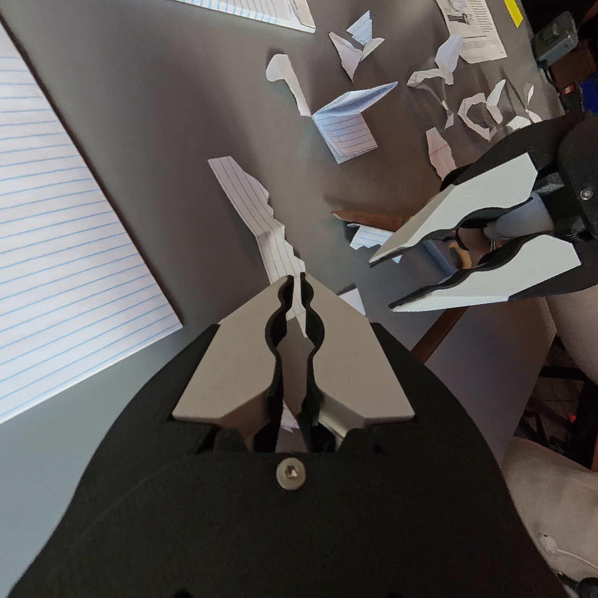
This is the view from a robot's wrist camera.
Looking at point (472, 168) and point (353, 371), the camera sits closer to point (353, 371).
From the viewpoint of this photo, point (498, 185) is 144 millimeters away.
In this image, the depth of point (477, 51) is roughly 422 millimeters.
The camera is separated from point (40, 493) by 111 millimeters.
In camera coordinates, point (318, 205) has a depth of 211 millimeters.
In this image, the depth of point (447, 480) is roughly 52 millimeters.
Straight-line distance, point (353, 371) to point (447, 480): 32 millimeters.
